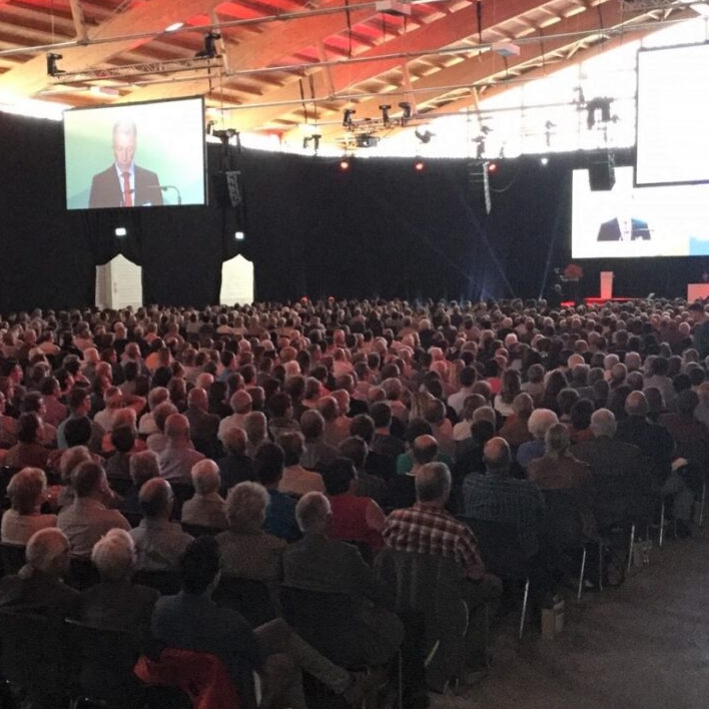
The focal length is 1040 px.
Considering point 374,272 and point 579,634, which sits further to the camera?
point 374,272

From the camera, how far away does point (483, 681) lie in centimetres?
490

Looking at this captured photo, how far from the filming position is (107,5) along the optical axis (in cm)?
1716

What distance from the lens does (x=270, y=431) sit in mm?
7224

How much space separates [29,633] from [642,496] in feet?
13.5

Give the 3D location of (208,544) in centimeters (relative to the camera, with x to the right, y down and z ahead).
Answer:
(-52, 68, 370)

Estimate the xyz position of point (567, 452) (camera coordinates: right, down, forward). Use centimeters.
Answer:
(131, 60, 642)

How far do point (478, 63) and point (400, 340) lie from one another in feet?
44.8

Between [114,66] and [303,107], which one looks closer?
[114,66]

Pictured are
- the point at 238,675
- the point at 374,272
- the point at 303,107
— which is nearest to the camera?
the point at 238,675

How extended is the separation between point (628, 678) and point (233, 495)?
83.5 inches

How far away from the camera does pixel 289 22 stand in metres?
19.2

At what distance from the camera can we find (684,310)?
17245 mm

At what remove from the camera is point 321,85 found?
23.6 metres

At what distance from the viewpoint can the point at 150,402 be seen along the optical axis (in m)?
7.80

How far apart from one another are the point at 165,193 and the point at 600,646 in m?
13.4

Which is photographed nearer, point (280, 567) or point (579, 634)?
point (280, 567)

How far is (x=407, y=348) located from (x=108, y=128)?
9.11 meters

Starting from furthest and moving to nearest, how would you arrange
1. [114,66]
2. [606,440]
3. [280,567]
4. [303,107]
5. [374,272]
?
[374,272] → [303,107] → [114,66] → [606,440] → [280,567]

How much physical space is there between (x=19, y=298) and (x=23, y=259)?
2.53 ft

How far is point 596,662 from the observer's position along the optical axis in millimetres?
5144

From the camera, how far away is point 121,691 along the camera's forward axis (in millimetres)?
3771

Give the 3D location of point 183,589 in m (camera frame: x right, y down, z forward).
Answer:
(-0.61, 0.84, 3.66)
